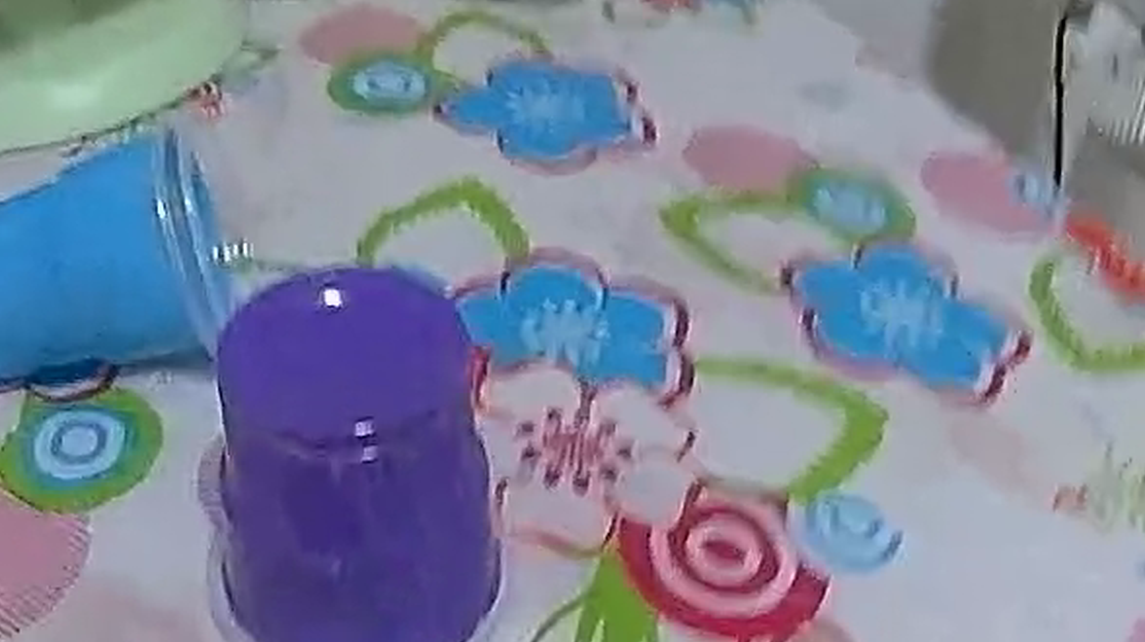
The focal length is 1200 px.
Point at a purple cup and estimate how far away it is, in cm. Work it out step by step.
Location: (359, 491)
Endpoints: (222, 490), (485, 458)
Size in pixels = √((485 - 222)² + (490 - 458)²) = 265 px
True size ≈ 5.7 cm
Depth = focal length × true size / size in pixels = 1200 × 5.7 / 265 = 25.8 cm
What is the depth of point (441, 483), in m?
0.250
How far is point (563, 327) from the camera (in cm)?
37.5
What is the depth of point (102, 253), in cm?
30.3
